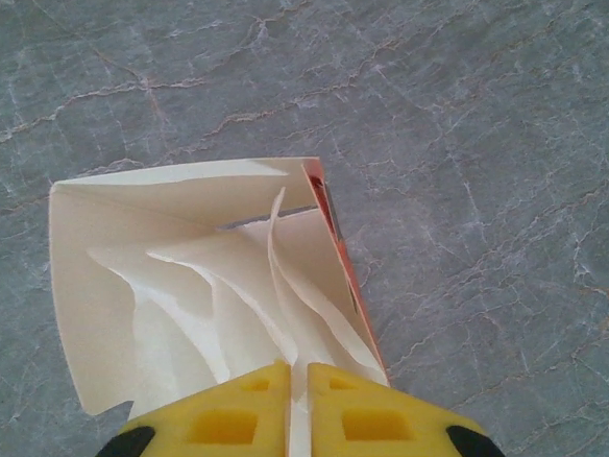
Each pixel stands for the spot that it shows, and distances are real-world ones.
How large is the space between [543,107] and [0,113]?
28.6cm

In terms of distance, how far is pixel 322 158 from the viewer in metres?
0.21

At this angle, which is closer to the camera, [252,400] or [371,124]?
[252,400]

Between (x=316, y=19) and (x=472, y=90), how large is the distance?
0.303 feet

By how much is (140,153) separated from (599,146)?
9.58 inches

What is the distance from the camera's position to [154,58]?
21.2cm

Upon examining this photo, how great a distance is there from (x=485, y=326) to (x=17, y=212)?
0.24 m

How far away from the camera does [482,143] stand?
21.7 cm

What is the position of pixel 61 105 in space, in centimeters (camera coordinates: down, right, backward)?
(-6.3, -12.6, -20.7)

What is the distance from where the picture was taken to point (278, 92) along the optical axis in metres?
0.21

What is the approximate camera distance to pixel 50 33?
0.691 feet

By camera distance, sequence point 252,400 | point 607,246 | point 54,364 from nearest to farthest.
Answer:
1. point 252,400
2. point 54,364
3. point 607,246

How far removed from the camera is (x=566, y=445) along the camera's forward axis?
20.3 centimetres

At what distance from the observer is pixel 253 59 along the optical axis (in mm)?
215

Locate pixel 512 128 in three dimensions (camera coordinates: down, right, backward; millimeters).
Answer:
(-53, 111, -218)

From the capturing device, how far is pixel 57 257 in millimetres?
79

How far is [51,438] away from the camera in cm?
19.1

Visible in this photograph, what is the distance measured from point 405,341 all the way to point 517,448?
7.7 cm

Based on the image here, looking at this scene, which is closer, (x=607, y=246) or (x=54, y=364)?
(x=54, y=364)

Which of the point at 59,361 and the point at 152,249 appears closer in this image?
the point at 152,249

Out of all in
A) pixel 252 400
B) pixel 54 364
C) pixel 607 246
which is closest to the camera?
pixel 252 400

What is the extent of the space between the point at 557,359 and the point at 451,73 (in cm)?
15.9

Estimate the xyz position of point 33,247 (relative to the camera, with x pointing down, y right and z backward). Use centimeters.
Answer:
(1.0, -13.5, -19.9)
